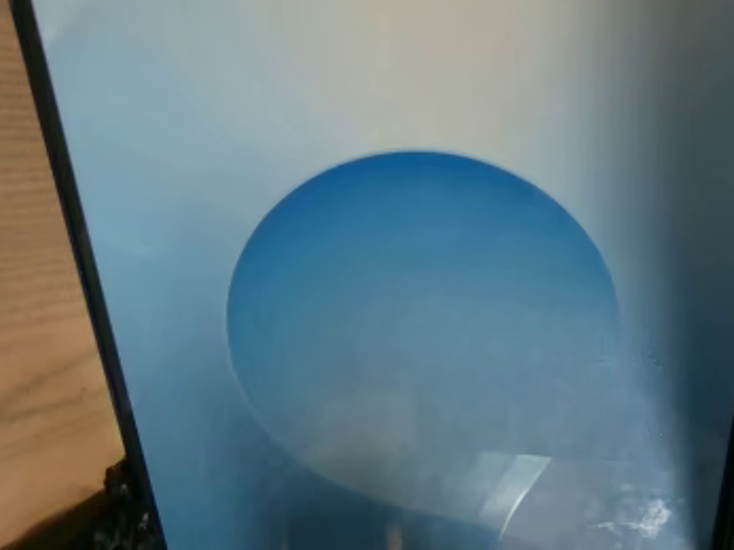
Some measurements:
Input: What's the camera's distance to pixel 1,191?
Output: It's 22.2 cm away.
Input: Checking: how far is pixel 43,290 from pixel 41,487?
Output: I'd say 17.7 cm.
Input: Give me the depth of pixel 614,544.
Output: It's roughly 8.4 cm from the lens.
